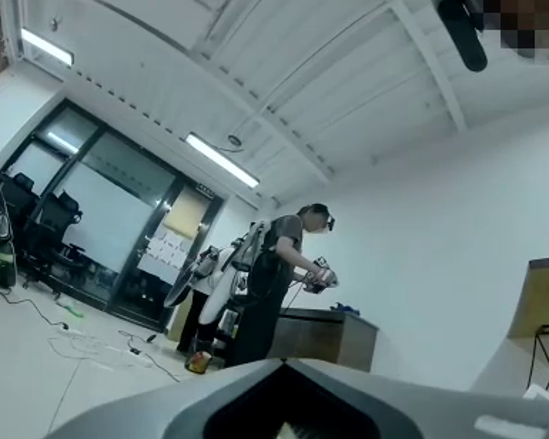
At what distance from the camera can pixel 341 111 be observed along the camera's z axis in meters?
2.395

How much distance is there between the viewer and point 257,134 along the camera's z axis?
118.23 inches

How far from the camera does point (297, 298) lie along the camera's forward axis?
7.390ft

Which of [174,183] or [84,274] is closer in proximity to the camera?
[84,274]

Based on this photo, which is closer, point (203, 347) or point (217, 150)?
point (203, 347)

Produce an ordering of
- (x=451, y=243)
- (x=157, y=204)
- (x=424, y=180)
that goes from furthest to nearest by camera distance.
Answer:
(x=157, y=204) > (x=424, y=180) > (x=451, y=243)

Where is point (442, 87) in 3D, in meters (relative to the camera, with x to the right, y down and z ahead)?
(1.503, -1.273, 1.570)

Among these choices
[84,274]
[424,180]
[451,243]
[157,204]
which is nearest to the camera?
[451,243]

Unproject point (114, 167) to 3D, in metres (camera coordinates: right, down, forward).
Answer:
(-2.527, -0.916, 3.020)

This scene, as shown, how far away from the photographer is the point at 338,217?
8.296ft

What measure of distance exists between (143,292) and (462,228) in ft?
12.382

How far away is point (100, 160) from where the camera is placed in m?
2.905

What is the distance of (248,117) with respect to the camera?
279.4 centimetres

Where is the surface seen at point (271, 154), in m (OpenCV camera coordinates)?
(-0.043, -0.974, 3.222)

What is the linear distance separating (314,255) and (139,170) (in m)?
3.082

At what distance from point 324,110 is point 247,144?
1.235 meters

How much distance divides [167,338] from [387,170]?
3406mm

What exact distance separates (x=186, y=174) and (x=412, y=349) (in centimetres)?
400.1

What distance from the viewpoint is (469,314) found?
99.7 centimetres

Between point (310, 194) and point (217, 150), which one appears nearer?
point (217, 150)

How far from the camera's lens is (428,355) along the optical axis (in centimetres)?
103.4

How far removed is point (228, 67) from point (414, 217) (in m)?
2.524

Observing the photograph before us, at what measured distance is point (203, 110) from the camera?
2.877 metres
